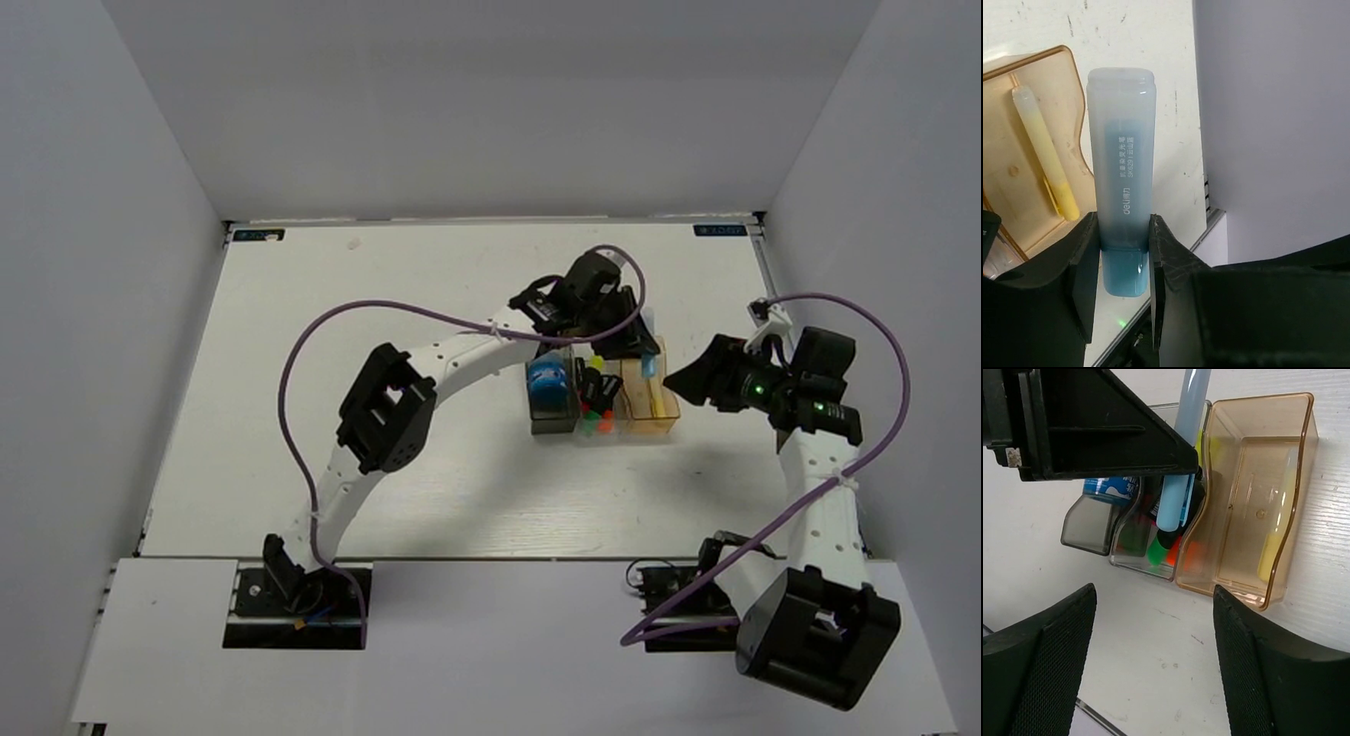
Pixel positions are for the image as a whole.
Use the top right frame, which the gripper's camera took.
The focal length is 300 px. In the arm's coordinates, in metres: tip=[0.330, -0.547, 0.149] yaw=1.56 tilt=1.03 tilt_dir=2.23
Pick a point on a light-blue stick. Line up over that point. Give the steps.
Light-blue stick: pixel (1120, 137)
Going straight down, the gripper lands at: (995, 175)
Offset right in the image: about -0.021 m (measured in the arm's xy plane; from this camera angle, the point appears right of the landing spot)
Offset up in the image: about 0.045 m
Image right, in the arm's axes = (cos(yaw), sin(yaw)) = (cos(1.56), sin(1.56)) = (0.011, 1.000)
Image up, in the arm's axes = (-sin(yaw), cos(yaw)) = (-1.000, 0.011)
Move = offset right * image right + offset up * image up = -0.021 * (0.011, 1.000) + 0.045 * (-1.000, 0.011) = (-0.045, -0.021) m
Goal = tip + move = (0.330, -0.547) + (-0.045, -0.021) = (0.285, -0.568) m
Length of the move = sqrt((-0.045)^2 + (-0.021)^2) = 0.050 m
Lined up to begin with (within 0.02 m)? 0.050 >= 0.02, so no
